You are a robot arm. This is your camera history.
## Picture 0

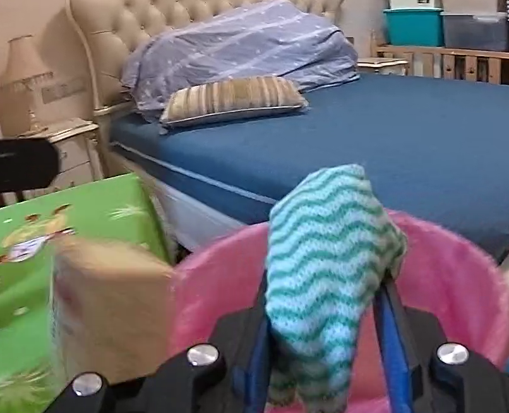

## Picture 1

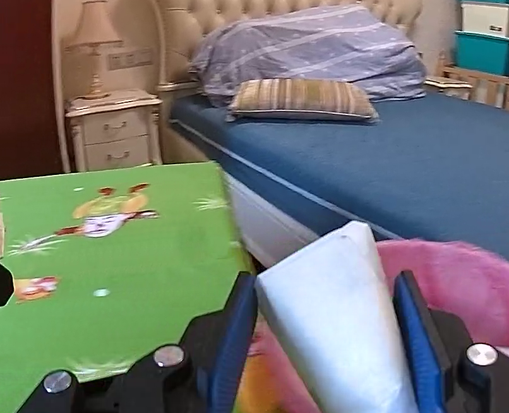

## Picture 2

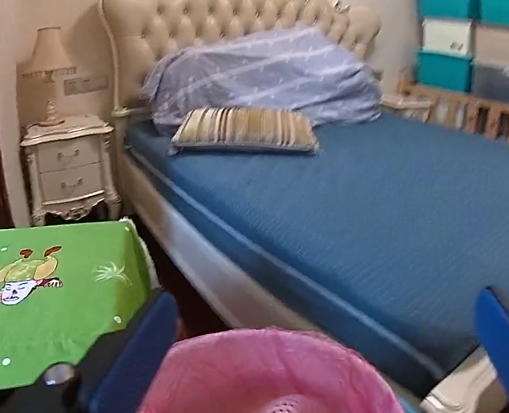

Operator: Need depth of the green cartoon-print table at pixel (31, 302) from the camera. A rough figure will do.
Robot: 42cm
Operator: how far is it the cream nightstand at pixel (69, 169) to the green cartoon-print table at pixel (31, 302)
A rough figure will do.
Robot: 146cm
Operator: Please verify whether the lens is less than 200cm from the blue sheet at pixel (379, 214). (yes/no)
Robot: yes
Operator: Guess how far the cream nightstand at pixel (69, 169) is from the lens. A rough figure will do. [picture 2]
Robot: 172cm
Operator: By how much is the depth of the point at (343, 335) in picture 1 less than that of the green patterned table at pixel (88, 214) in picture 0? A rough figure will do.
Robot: 39cm
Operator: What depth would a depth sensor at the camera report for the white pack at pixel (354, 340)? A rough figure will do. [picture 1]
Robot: 9cm
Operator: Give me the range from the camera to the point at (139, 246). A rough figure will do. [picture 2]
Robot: 64cm
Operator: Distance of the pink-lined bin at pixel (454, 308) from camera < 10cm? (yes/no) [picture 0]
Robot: no
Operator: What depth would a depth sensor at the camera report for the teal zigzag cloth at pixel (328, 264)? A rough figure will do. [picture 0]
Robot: 9cm
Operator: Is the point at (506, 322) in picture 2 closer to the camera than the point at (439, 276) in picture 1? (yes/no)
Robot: yes
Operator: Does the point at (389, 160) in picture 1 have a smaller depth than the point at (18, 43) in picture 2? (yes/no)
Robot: yes
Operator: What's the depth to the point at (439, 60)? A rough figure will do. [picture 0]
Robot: 280cm
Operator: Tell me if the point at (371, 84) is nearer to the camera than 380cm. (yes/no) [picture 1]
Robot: yes
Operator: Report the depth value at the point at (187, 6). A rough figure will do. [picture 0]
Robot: 206cm
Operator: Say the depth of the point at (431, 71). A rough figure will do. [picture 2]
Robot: 299cm
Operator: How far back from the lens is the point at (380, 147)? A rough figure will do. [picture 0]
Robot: 95cm
